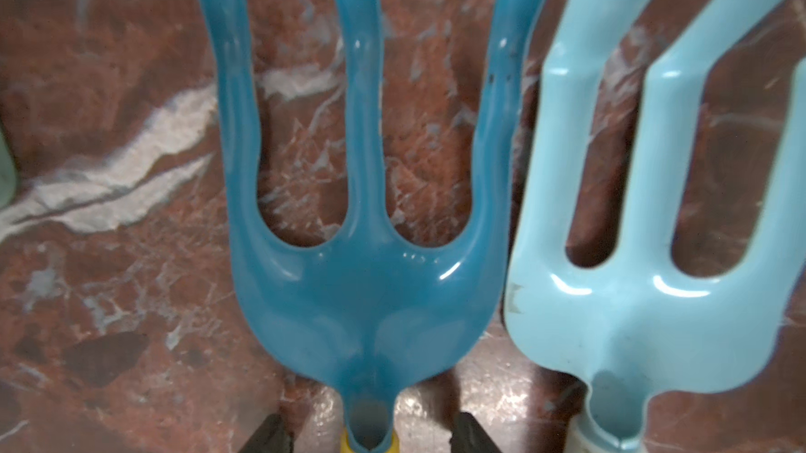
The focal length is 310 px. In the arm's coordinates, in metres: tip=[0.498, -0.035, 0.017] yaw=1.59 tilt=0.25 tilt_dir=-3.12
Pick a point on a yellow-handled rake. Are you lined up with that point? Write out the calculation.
Yellow-handled rake: pixel (363, 293)
Going straight down, the gripper lands at: (369, 428)
Offset right in the image ≈ -0.001 m
Offset up in the image ≈ 0.045 m
Image right, in the arm's axes = (cos(yaw), sin(yaw)) = (cos(1.59), sin(1.59)) = (-0.019, 1.000)
Image up, in the arm's axes = (-sin(yaw), cos(yaw)) = (-1.000, -0.019)
Move = offset right × image right + offset up × image up = -0.001 × (-0.019, 1.000) + 0.045 × (-1.000, -0.019) = (-0.045, -0.002) m
New position = tip + move = (0.498, -0.035) + (-0.045, -0.002) = (0.453, -0.037) m
Distance to move = √((-0.045)² + (-0.002)²) = 0.045 m
Lined up (within 0.02 m)? 0.045 ≥ 0.02, so no
